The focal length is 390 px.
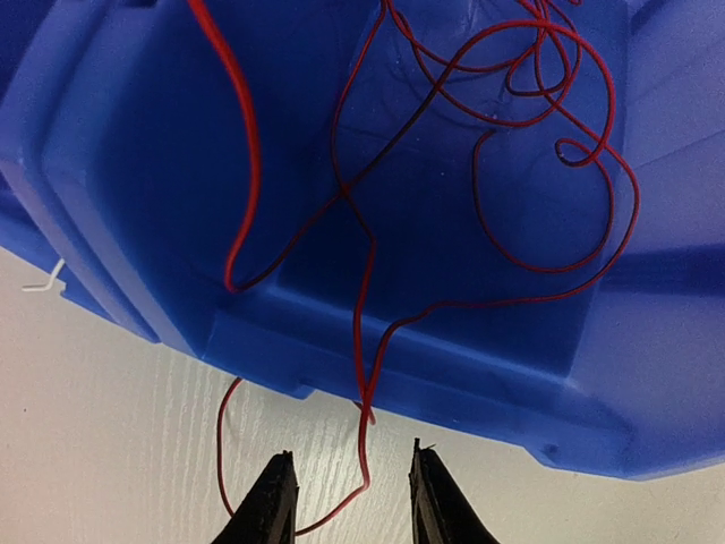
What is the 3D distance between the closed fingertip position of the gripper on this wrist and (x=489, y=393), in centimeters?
4.2

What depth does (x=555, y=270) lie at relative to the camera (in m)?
0.143

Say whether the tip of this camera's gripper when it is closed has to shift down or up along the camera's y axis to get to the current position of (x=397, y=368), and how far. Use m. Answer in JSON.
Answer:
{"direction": "up", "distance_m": 0.028}

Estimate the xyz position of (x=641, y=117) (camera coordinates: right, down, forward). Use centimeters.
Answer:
(12.5, -6.8, 12.8)

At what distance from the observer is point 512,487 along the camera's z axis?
0.476ft

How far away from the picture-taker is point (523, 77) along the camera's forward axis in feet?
0.477

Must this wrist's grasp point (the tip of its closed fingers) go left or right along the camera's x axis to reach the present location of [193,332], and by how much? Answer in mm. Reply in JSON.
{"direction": "left", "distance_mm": 37}

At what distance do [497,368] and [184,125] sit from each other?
0.129m

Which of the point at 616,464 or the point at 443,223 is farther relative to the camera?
the point at 443,223

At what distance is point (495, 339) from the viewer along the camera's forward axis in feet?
0.474

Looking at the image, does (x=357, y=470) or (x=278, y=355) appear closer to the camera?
(x=278, y=355)

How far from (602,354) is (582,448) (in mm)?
48

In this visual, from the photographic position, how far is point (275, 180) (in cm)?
11.2

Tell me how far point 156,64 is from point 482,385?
104 mm

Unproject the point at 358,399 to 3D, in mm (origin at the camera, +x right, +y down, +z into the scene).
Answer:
(1, 31, 93)

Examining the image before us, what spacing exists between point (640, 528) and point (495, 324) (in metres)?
0.158

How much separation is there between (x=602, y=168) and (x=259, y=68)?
14.5 cm

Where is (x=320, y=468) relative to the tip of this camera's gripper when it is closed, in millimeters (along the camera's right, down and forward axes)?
(-14, 30, 55)

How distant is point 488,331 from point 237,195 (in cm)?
10.6

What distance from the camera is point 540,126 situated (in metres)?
0.145

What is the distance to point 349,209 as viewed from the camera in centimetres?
14.8

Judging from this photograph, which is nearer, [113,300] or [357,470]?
[113,300]

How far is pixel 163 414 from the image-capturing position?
152 millimetres

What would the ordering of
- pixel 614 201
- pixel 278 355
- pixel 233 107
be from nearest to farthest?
pixel 233 107 < pixel 278 355 < pixel 614 201

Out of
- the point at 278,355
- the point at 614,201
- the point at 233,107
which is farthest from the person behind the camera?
the point at 614,201

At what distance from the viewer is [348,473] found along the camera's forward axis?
0.486 feet

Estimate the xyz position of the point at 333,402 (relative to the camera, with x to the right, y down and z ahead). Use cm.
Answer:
(-0.8, 5.2, 14.9)
